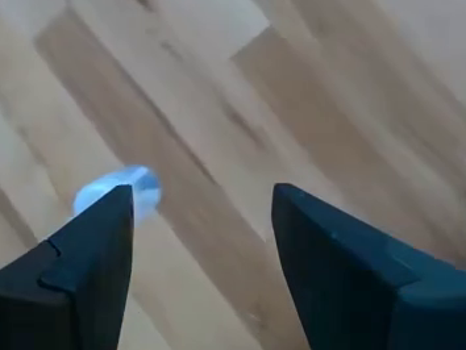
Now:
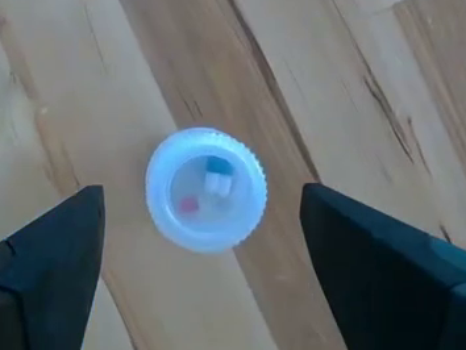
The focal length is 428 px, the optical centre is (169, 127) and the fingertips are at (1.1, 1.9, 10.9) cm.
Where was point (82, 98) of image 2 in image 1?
[69, 160]
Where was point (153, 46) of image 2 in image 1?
[100, 124]
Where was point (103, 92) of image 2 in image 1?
[80, 155]
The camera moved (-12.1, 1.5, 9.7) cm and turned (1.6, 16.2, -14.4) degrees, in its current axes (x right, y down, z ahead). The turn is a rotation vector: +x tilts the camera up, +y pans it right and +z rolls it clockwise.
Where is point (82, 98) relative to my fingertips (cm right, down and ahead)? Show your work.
Same point in image 1: (69, 160)
Lens distortion: small
Without the rotation = (69, 160) rotated by (-1.6, -16.2, 14.4) degrees = (-78, 131)
Parallax in x = -78 - 82 = -160 px
Pixels from centre = -78 - 169 = -247 px
Depth = (focal length × move right - pixels from centre × move ahead) / parallax = (428 × (-12.1) - (-247) × 9.7) / (-160) = (-5178.8 - (-2395.9)) / (-160) = -2782.9 / (-160) = 17.4 cm
Right of the camera = (x - centre x) × depth / focal length = (82 - 169) × 17.4 / 428 = -3.5 cm
Down from the camera = (y - centre y) × depth / focal length = (98 - 127) × 17.4 / 428 = -1.2 cm
Offset = (right, down, depth) - fingertips = (-3.5, -1.2, 17.4) - (1.1, 1.9, 10.9) = (-4.6, -3.1, 6.5) cm
Between the fingers? no
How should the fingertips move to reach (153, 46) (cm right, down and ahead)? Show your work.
Same point in image 1: (100, 124)
Lens distortion: small
Without the rotation = (100, 124) rotated by (-1.6, -16.2, 14.4) degrees = (-31, 101)
Parallax in x = -31 - 153 = -184 px
Pixels from centre = -31 - 169 = -200 px
Depth = (focal length × move right - pixels from centre × move ahead) / parallax = (428 × (-12.1) - (-200) × 9.7) / (-184) = (-5178.8 - (-1940)) / (-184) = -3238.8 / (-184) = 17.6 cm
Right of the camera = (x - centre x) × depth / focal length = (153 - 169) × 17.6 / 428 = -0.7 cm
Down from the camera = (y - centre y) × depth / focal length = (46 - 127) × 17.6 / 428 = -3.3 cm
Offset = (right, down, depth) - fingertips = (-0.7, -3.3, 17.6) - (1.1, 1.9, 10.9) = (-1.8, -5.2, 6.7) cm
Between the fingers? no
